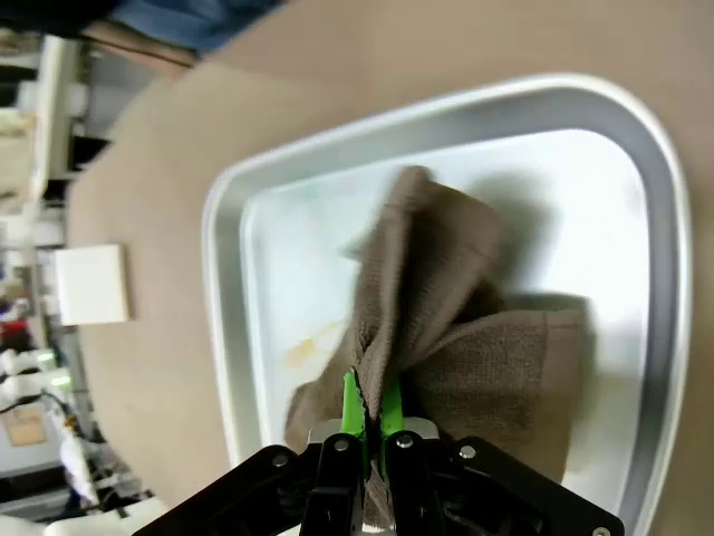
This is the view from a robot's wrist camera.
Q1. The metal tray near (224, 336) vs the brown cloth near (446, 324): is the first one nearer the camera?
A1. no

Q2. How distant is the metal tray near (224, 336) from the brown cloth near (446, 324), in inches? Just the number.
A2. 8.4

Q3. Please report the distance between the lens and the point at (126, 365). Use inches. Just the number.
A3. 22.0

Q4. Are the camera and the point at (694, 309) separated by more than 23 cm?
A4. no

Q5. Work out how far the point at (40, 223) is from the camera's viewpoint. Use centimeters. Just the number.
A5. 397.6

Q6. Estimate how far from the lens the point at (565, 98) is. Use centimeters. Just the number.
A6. 13.4

